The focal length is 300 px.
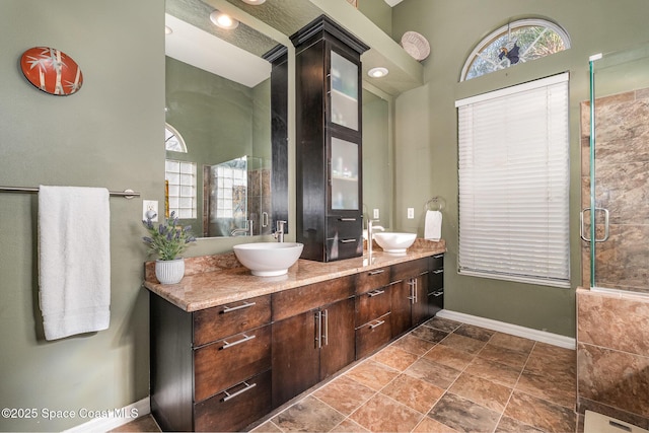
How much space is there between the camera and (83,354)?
4.91 feet

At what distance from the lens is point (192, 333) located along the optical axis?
4.24 feet

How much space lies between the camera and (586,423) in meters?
1.56

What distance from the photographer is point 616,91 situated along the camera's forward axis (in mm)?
1834

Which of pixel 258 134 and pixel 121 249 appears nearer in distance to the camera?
pixel 121 249

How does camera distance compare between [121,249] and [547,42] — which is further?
[547,42]

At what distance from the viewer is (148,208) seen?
1.70 metres

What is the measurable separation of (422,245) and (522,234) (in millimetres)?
930

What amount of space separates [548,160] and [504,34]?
4.35 ft

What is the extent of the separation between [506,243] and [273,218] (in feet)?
7.13

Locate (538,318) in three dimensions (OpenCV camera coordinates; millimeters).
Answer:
(1897, 906, 2615)

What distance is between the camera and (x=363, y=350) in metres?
2.18

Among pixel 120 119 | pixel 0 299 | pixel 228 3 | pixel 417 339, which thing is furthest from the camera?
pixel 417 339

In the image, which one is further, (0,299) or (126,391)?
(126,391)

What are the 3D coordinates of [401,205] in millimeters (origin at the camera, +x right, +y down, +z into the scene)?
(908, -132, 3508)

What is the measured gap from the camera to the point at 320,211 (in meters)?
2.31

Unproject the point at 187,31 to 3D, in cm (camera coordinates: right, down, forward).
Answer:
(-88, -118, 190)

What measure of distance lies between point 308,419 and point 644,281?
2.03m

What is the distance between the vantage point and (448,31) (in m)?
3.11

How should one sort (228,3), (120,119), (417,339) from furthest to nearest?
(417,339)
(228,3)
(120,119)

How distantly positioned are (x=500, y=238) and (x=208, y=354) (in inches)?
105

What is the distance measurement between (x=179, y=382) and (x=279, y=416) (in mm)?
596

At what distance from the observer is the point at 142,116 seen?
168 cm
